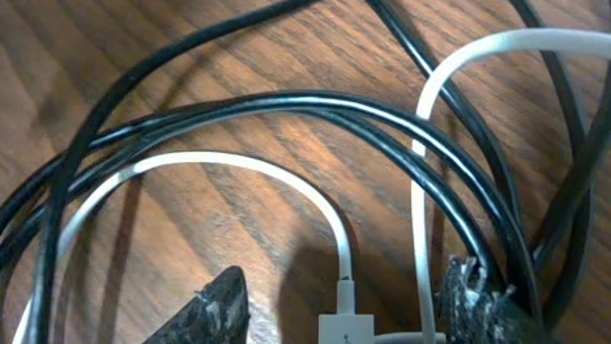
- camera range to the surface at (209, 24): 15 centimeters
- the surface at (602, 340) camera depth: 10 centimeters
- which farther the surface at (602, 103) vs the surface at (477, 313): the surface at (602, 103)
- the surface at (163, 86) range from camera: 14 centimeters
